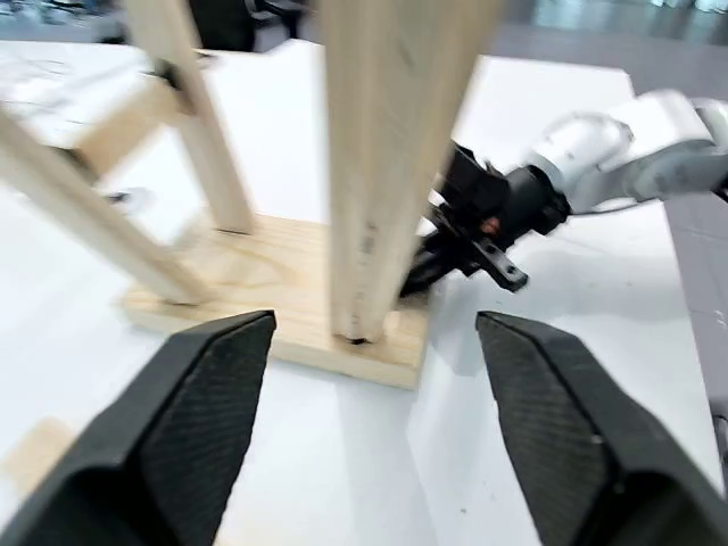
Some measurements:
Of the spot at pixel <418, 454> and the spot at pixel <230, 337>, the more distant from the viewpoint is the spot at pixel <418, 454>.
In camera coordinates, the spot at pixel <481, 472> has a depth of 20.4 cm.
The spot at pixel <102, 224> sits 18.2 cm from the camera.
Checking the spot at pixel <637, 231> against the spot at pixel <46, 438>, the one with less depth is the spot at pixel <46, 438>.
